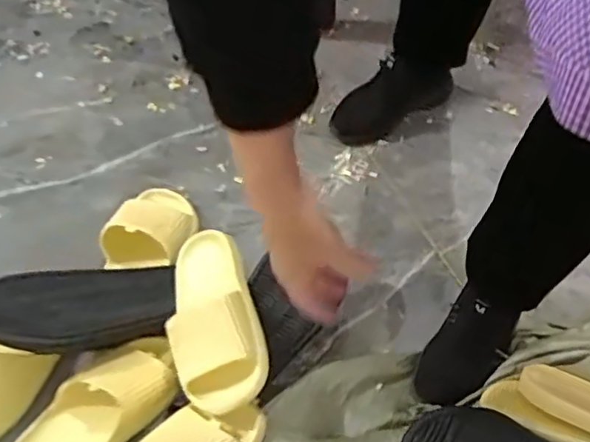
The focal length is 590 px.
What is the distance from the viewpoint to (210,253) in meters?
0.818

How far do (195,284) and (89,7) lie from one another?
0.796 m

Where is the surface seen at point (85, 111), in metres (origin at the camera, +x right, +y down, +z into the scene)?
(-0.326, -0.170, 1.141)

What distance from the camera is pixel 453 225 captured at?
95.4 centimetres

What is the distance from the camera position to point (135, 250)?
885mm

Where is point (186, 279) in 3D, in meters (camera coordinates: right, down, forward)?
(-0.125, 0.077, 0.788)

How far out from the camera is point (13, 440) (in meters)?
0.763

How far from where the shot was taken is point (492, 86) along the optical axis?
116.4cm

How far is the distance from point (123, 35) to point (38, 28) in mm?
160

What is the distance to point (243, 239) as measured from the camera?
37.80 inches

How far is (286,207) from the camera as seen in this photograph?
0.465m

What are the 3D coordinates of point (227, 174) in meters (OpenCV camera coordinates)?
(-0.095, -0.068, 1.027)

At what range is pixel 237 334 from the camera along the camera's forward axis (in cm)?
70.0

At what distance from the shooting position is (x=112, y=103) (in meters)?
1.154

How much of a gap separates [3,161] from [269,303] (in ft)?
1.778

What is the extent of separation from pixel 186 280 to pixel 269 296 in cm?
10.2

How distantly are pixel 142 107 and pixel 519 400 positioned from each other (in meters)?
0.822

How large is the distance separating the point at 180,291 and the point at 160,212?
0.198m
